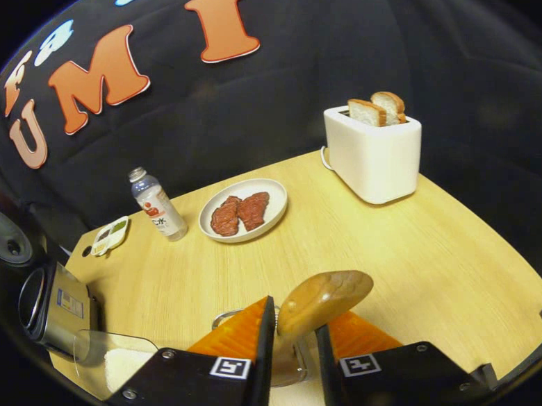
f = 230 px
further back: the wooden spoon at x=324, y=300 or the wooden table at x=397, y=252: the wooden table
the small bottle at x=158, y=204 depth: 41.4 cm
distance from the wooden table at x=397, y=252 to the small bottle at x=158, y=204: 43.8 cm
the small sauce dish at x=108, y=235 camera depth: 55.4 cm
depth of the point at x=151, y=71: 43.7 cm
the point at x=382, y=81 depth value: 53.5 cm
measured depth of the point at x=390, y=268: 25.9 cm
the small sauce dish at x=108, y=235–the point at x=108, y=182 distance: 20.6 cm
